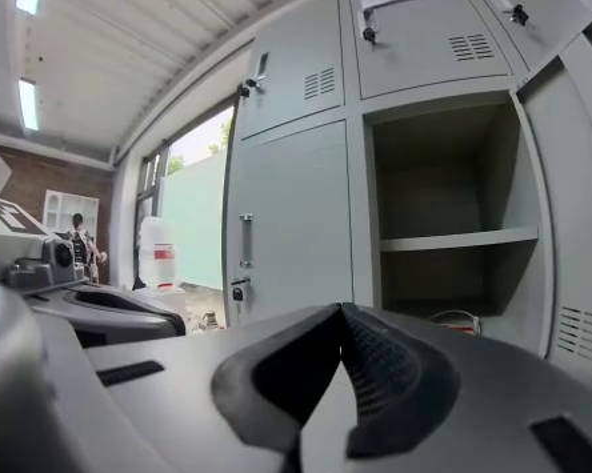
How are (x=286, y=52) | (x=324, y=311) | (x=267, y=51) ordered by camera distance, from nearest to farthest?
(x=324, y=311)
(x=286, y=52)
(x=267, y=51)

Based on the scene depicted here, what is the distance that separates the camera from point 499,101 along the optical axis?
16.0 centimetres

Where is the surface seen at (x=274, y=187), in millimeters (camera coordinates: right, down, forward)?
(-43, -92, 380)

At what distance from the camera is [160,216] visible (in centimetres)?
258.0

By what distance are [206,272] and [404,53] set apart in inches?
80.67

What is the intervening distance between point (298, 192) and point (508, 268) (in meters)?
0.473

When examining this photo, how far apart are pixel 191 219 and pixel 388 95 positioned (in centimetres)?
219.4

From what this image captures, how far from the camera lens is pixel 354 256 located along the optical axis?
0.290m

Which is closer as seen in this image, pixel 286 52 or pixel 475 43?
pixel 475 43

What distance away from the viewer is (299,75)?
354 mm

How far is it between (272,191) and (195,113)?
2476mm

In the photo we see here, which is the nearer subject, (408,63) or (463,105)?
(463,105)

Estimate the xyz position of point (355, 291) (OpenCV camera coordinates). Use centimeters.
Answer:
(8.5, 8.3, 29.0)

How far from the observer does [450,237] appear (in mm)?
249

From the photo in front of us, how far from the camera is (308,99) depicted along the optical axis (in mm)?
338

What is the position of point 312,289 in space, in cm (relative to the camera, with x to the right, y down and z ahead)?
(2.6, 8.8, 33.2)

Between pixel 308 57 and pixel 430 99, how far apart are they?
291mm

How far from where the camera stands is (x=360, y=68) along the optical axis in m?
0.274

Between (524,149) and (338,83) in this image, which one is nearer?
(524,149)

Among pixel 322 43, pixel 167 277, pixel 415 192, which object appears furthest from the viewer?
pixel 167 277

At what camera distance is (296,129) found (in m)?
0.352

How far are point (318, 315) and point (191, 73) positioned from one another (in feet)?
7.862

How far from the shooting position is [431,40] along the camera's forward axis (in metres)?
0.194
